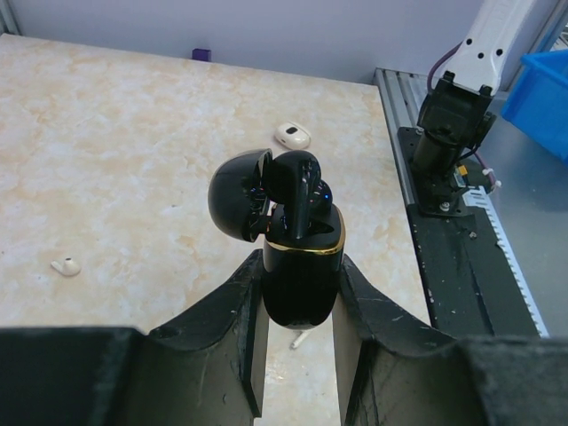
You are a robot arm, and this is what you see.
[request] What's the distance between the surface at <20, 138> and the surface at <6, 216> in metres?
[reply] 0.147
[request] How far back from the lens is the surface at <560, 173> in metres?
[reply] 0.613
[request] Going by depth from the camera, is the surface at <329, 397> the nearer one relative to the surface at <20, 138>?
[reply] yes
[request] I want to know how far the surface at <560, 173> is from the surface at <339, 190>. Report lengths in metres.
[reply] 0.391
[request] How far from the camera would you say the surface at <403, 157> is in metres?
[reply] 0.595
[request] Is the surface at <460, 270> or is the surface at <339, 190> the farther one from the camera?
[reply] surface at <339, 190>
